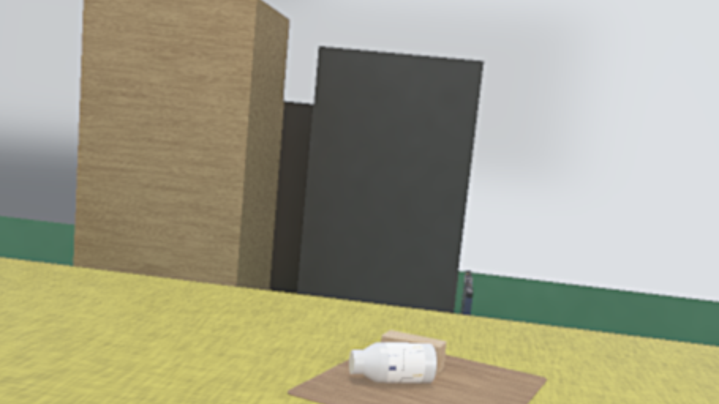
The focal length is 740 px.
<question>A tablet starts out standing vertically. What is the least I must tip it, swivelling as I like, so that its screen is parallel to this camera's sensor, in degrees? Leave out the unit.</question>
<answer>5</answer>
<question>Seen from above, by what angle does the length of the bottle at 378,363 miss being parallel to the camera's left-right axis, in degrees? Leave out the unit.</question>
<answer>13</answer>
